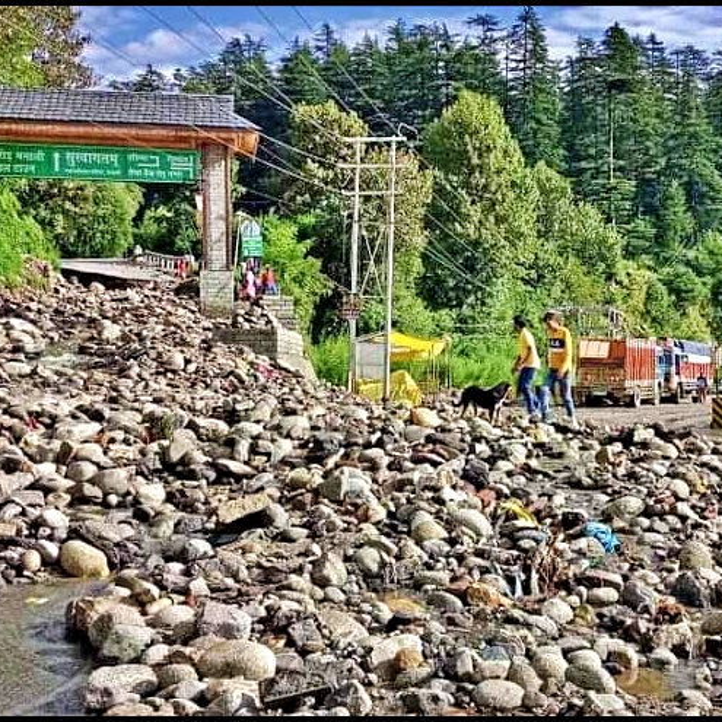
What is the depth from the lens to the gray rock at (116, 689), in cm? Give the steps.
Opposite edges: (83, 695), (155, 673)
Actual span parallel to the image plane ≈ 33.5 cm
Span in the image = √((155 − 83)² + (695 − 673)²) = 75 px
Focal length ≈ 1140 px
Depth = focal length × actual span ÷ span in the image = 1140 × 33.5 ÷ 75 = 509.2 cm
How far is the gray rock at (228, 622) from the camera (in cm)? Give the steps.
Opposite edges: (197, 617), (252, 625)
Actual span parallel to the image plane ≈ 28.3 cm
Span in the image = √((252 − 197)² + (625 − 617)²) = 56 px
Depth = focal length × actual span ÷ span in the image = 1140 × 28.3 ÷ 56 = 576.1 cm
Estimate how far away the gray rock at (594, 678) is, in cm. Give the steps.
Opposite edges: (565, 672), (615, 685)
Actual span parallel to the image plane ≈ 24.2 cm
Span in the image = √((615 − 565)² + (685 − 672)²) = 52 px
Depth = focal length × actual span ÷ span in the image = 1140 × 24.2 ÷ 52 = 530.5 cm
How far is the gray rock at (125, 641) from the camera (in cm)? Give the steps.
Opposite edges: (100, 643), (151, 643)
Actual span parallel to the image plane ≈ 25.2 cm
Span in the image = 151 − 100 = 51 px
Depth = focal length × actual span ÷ span in the image = 1140 × 25.2 ÷ 51 = 563.3 cm
